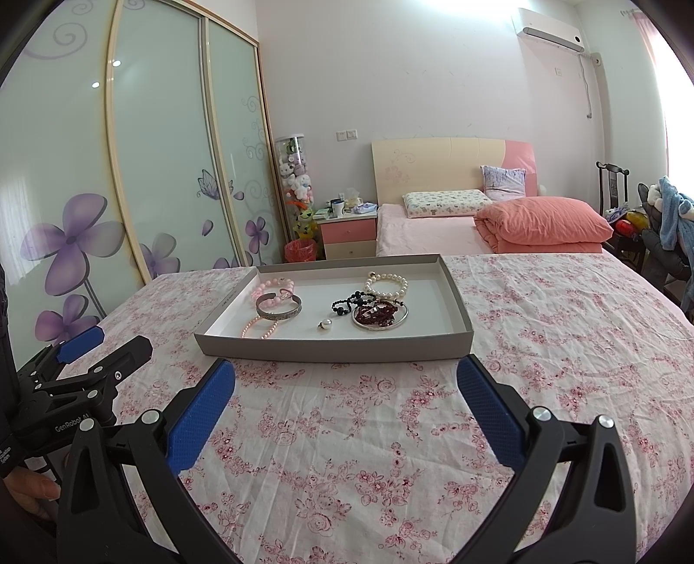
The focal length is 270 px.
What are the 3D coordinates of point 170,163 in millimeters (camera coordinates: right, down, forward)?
(-894, -598, 1045)

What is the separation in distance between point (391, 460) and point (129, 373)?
0.635 ft

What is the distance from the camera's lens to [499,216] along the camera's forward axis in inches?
42.48

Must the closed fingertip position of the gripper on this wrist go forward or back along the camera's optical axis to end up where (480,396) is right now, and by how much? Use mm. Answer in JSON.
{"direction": "back", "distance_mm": 48}

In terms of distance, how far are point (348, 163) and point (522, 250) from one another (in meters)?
1.630

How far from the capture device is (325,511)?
0.445 ft

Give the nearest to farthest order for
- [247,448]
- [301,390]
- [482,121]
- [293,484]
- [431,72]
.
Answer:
1. [293,484]
2. [247,448]
3. [301,390]
4. [431,72]
5. [482,121]

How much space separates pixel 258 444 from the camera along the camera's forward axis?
193mm

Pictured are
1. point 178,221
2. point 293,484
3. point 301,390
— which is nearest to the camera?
point 293,484

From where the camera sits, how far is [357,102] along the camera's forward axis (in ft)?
6.235

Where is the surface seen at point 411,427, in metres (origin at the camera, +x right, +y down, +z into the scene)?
(0.054, 0.121, 0.195)

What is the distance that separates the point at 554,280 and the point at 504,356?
0.224 meters

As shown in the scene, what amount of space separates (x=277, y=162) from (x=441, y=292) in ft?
7.466

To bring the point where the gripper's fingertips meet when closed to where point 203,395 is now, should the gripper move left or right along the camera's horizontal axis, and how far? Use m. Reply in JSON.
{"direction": "left", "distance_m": 0.051}

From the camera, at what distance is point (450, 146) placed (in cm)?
190.4

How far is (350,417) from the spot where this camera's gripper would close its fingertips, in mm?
118

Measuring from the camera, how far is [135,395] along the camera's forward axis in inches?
9.45

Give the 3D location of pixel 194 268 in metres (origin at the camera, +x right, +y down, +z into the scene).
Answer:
(-0.818, -0.069, 1.273)

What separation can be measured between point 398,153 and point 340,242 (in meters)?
0.894

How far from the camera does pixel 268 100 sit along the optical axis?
1954 millimetres

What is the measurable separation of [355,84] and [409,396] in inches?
94.21

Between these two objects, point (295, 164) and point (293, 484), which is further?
point (295, 164)

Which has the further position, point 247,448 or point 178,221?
point 178,221

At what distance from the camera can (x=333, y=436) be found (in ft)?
0.649

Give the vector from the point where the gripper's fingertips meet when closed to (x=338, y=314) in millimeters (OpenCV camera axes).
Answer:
(-12, 7, 229)

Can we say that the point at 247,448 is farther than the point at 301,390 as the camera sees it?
No

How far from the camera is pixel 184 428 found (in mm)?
62
